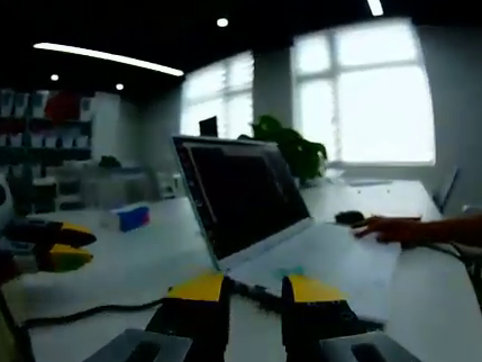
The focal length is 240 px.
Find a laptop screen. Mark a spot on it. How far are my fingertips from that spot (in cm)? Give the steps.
Where the fingertips would meet: at (276, 261), depth ≈ 12.8 cm
Laptop screen: at (239, 197), depth ≈ 44.8 cm
Ahead = object depth - fingertip depth = 44.8 - 12.8 = 32.0 cm
Right of the fingertips ≈ -4.3 cm
Down from the fingertips ≈ 0.6 cm
Distance = √(ahead² + right² + down²) = √(32.0² + (-4.3)² + 0.6²) = 32.3 cm
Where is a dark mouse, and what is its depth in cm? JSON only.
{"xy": [346, 218], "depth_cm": 67.3}
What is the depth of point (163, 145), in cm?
460.2
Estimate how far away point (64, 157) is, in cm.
344.2
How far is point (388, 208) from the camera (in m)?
0.82
